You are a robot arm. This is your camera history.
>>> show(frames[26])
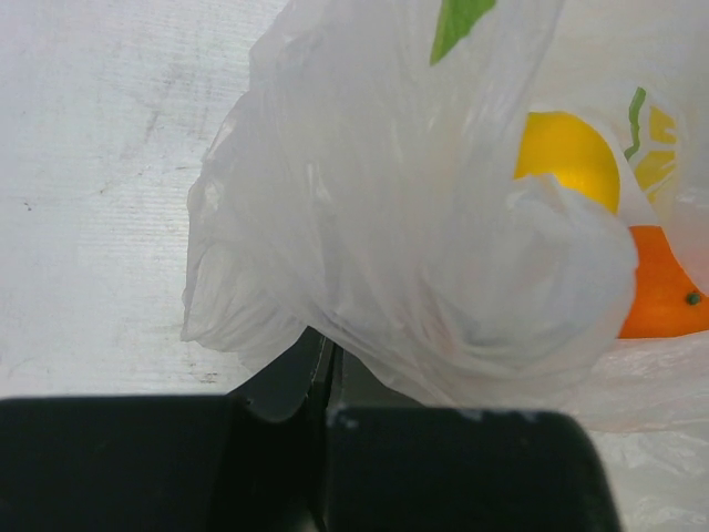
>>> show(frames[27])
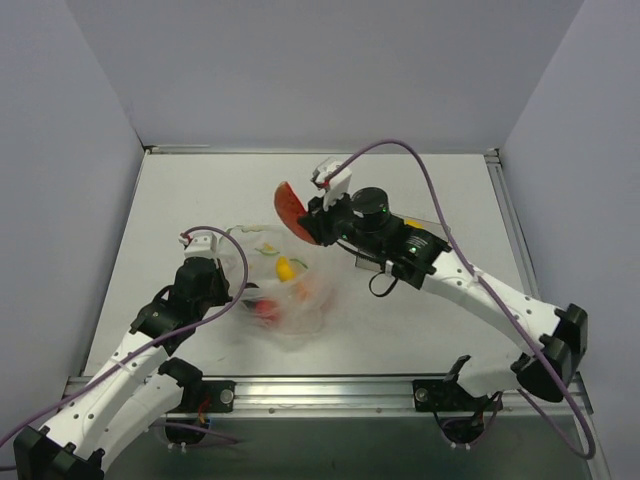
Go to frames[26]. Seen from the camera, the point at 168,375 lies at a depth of 24.5 cm.
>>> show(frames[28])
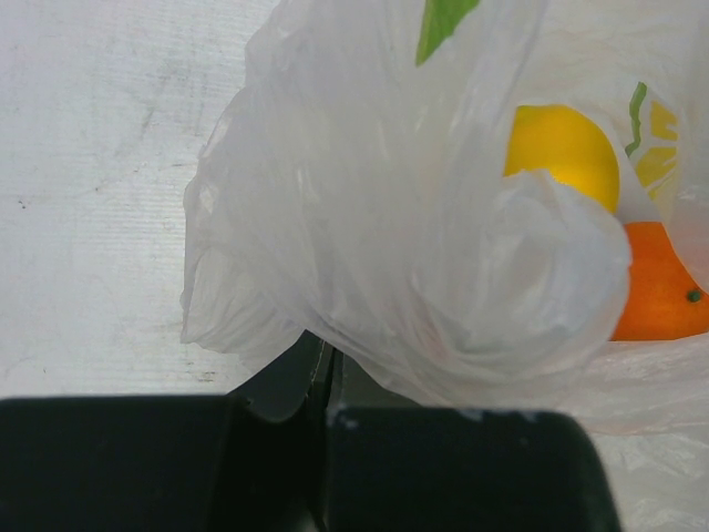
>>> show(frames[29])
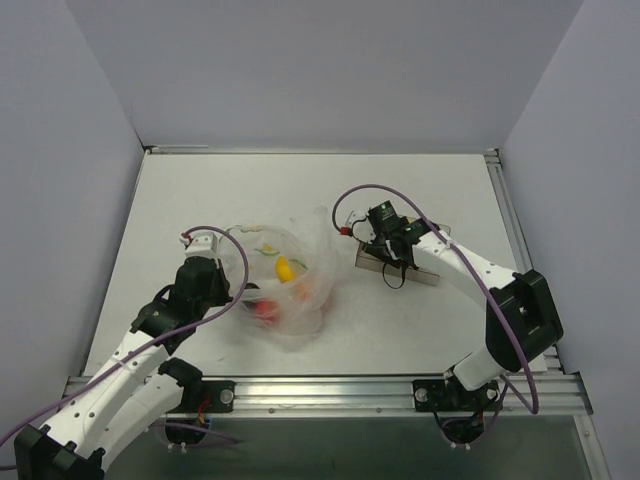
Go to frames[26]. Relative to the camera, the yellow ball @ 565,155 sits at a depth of 22.7 cm.
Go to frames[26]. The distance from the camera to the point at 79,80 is 23.9 cm.
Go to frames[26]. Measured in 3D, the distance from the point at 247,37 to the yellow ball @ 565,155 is 19.3 cm.
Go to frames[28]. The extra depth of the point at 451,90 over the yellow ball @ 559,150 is 3.5 cm.
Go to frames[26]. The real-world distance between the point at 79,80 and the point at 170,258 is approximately 11.0 cm.
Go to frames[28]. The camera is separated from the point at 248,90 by 23.9 cm.
